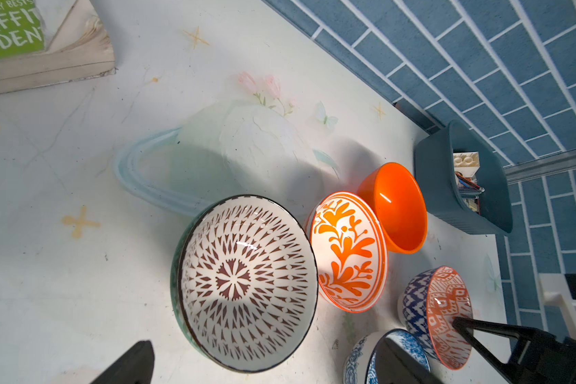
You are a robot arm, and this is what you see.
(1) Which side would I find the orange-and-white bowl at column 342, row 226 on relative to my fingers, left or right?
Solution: Right
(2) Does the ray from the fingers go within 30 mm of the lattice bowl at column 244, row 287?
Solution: No
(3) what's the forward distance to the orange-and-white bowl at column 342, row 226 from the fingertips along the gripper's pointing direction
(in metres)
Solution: Around 0.177 m
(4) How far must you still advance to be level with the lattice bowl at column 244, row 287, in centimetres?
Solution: Around 9.5 cm
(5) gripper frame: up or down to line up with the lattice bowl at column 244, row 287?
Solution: Down
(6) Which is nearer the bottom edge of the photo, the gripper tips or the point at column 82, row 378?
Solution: The point at column 82, row 378
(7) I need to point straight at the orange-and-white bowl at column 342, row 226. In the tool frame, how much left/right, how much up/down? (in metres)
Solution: 0.095 m right, then 0.050 m down
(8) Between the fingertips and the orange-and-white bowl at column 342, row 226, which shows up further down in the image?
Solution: The fingertips
